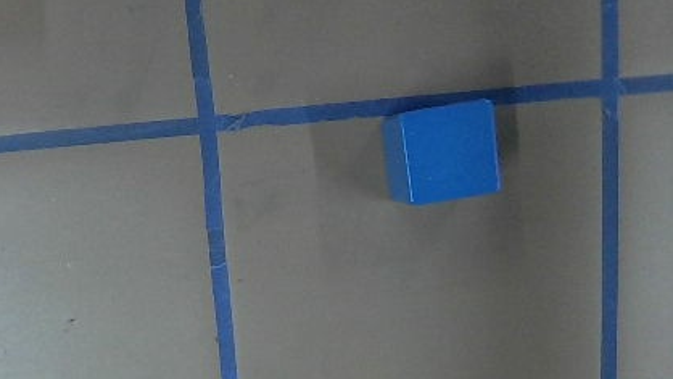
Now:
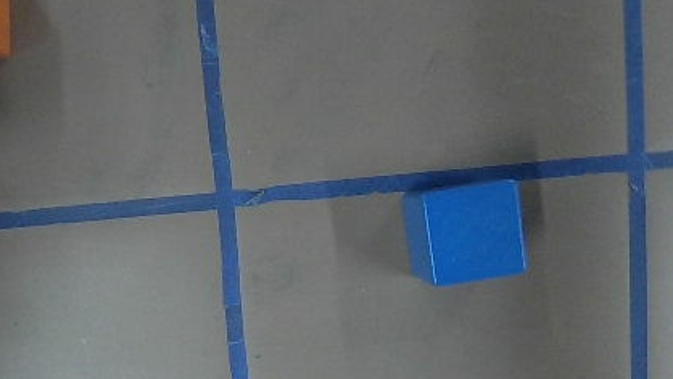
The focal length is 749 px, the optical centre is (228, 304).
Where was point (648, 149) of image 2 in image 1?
[621, 74]
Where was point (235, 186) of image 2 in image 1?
[218, 110]
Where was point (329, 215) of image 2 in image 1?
[310, 139]
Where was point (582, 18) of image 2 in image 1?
out of view
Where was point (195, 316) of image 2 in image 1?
[178, 241]
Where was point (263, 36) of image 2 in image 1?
out of view
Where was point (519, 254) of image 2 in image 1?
[493, 172]
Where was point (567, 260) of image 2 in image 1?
[542, 184]
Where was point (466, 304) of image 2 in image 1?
[443, 227]
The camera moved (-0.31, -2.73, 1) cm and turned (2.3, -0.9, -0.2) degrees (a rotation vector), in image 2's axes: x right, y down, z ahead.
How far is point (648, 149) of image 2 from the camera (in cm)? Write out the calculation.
Same point in image 1: (621, 74)
Lens distortion: small
Corrected for the turn = (621, 74) rotated by (-2.3, 0.9, 0.2) degrees = (632, 106)
Shift in y = 106 - 149 = -43 px
Pixels from centre = 106 - 304 = -198 px
Depth = (focal length * move down - pixels from centre * move ahead) / shift = (749 * (-2.73) - (-198) * 1) / (-43) = (-2044.77 - (-198)) / (-43) = -1846.77 / (-43) = 42.9 cm
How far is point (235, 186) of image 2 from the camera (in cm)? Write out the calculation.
Same point in image 1: (218, 110)
Lens distortion: small
Corrected for the turn = (218, 110) rotated by (-2.3, 0.9, 0.2) degrees = (230, 142)
Shift in y = 142 - 186 = -44 px
Pixels from centre = 142 - 304 = -162 px
Depth = (focal length * move down - pixels from centre * move ahead) / shift = (749 * (-2.73) - (-162) * 1) / (-44) = (-2044.77 - (-162)) / (-44) = -1882.77 / (-44) = 42.8 cm
